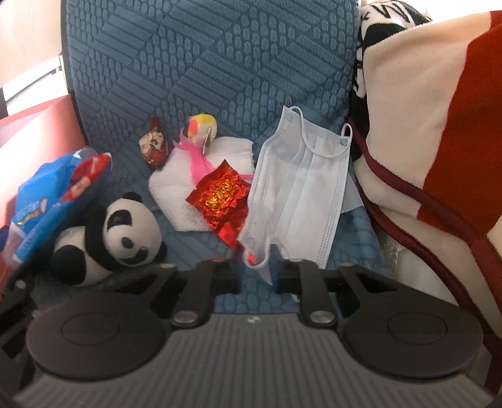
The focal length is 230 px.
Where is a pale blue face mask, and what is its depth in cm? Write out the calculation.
Pixel: (301, 191)
Edges: (251, 186), (341, 209)
Size in pixels = √((341 - 251)² + (209 - 186)²) = 93 px
Real size ≈ 8.3 cm
Depth = focal length · real size / size in pixels = 230 · 8.3 / 93 = 20.5 cm
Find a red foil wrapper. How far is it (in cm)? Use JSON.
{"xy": [220, 198], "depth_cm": 20.6}
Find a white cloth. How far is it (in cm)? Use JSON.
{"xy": [182, 191], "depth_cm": 22.5}
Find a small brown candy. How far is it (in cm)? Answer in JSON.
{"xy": [154, 146], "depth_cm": 23.9}
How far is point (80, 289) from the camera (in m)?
0.149
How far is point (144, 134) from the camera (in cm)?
26.0
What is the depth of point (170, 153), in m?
0.253
